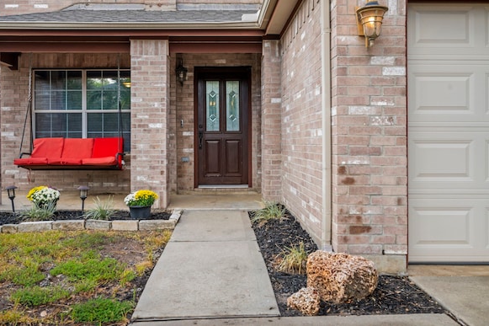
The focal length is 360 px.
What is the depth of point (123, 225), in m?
4.426
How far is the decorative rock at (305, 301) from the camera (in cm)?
234.8
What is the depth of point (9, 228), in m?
4.320
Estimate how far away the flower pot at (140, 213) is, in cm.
463.7
